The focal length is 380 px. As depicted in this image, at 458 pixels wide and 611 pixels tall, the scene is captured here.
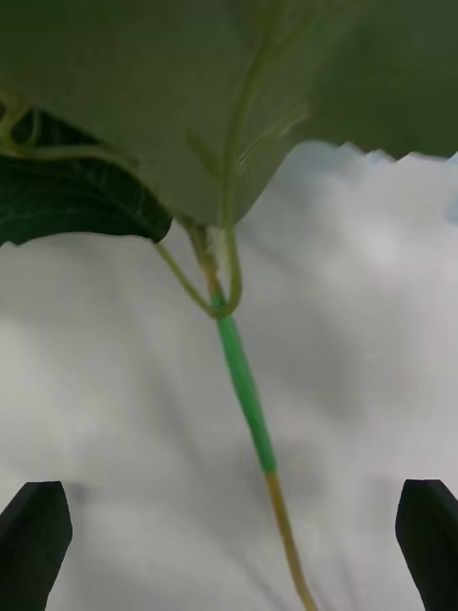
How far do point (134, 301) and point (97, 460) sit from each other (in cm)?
4.9

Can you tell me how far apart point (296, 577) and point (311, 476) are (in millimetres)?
35

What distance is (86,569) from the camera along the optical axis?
113mm

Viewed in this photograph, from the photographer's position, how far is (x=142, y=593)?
11.6cm

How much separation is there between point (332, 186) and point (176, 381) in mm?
76

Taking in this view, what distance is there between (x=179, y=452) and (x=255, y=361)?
36 mm

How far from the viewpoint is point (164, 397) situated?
0.369ft

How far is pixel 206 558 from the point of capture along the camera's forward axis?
4.62 inches

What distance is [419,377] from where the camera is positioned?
0.122 m

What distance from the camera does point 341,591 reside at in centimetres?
12.4

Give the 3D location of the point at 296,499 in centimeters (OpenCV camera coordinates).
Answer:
(2.3, 6.2, 12.0)

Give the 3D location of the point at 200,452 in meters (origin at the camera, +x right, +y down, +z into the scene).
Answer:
(-0.007, 0.045, 0.115)

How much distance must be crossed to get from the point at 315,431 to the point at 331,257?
0.055 m

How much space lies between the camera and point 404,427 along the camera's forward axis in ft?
0.401

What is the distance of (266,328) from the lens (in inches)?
4.52

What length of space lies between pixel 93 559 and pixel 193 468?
0.041 meters

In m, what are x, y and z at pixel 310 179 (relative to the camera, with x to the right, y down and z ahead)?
(0.026, -0.038, 0.113)

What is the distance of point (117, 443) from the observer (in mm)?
112
